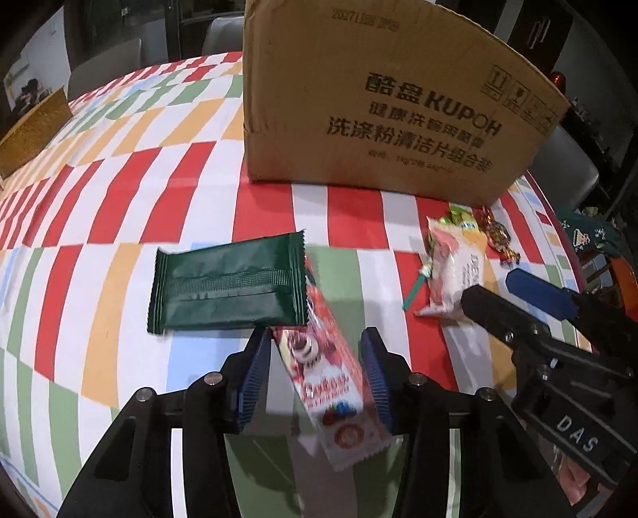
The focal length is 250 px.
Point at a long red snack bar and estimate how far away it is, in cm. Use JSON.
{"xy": [327, 375], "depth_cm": 11.0}
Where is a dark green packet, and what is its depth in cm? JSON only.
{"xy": [227, 285], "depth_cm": 12.0}
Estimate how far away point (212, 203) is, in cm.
16.0
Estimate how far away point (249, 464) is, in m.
0.092
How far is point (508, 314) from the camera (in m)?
0.085
